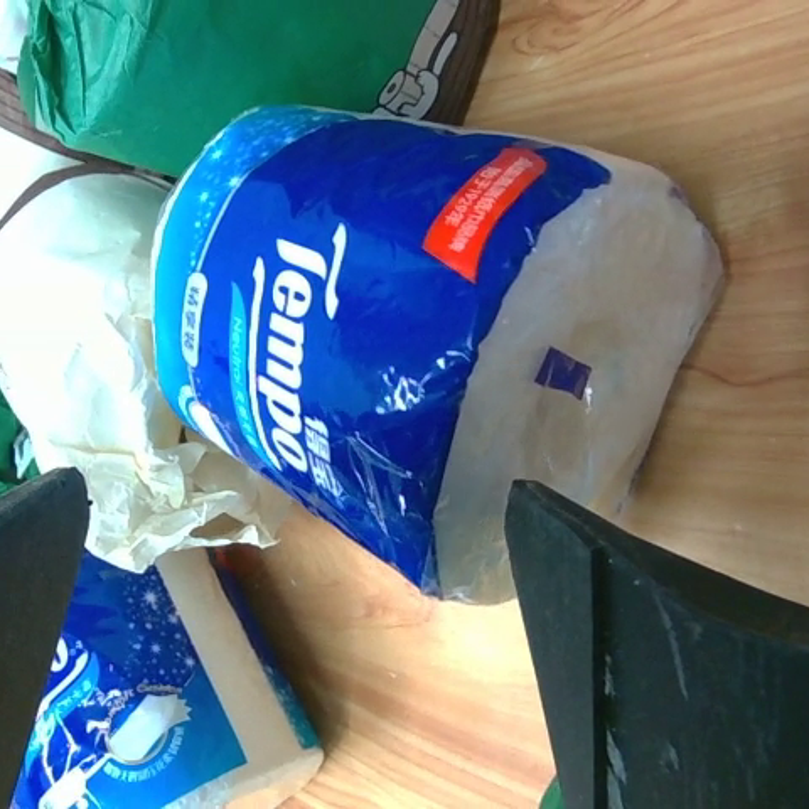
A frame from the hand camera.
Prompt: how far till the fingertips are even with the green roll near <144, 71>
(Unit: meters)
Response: 0.102

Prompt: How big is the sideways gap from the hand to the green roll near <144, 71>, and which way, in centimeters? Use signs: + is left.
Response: +4.1

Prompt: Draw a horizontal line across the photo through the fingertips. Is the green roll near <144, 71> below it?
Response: no

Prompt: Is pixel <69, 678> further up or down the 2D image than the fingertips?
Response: down

